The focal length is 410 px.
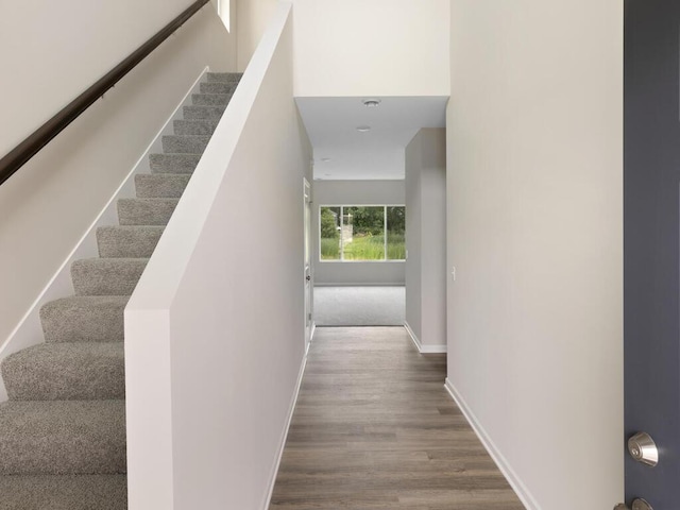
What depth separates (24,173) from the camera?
1.83 meters

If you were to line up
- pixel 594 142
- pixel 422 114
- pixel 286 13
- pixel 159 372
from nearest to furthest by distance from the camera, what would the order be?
pixel 159 372 < pixel 594 142 < pixel 286 13 < pixel 422 114

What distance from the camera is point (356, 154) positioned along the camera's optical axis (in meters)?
6.13

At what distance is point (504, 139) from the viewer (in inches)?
88.0

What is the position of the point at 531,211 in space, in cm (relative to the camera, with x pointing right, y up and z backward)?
(90, 20, -193)

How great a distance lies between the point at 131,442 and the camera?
83 cm

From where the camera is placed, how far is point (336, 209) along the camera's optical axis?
10.8 m

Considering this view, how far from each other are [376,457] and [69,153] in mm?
2402

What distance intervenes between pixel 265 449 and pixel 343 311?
5.08 metres

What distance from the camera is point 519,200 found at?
6.77ft

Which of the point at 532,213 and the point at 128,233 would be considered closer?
the point at 532,213

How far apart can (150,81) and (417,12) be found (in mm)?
2151

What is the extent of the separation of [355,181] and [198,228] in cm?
971

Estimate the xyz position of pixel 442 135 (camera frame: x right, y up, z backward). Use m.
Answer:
(1.12, 1.31, -4.51)

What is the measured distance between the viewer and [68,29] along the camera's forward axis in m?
2.13

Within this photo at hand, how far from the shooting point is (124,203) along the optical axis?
2562 mm

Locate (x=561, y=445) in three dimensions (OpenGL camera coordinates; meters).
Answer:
(0.91, -0.78, -1.68)

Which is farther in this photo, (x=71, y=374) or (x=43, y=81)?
(x=43, y=81)

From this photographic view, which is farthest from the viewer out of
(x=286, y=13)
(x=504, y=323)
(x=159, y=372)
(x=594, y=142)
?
(x=286, y=13)

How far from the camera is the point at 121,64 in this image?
2260 mm

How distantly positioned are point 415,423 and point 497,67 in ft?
7.65

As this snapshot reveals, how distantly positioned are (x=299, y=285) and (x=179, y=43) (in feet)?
8.07

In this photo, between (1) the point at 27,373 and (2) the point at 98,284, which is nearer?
(1) the point at 27,373
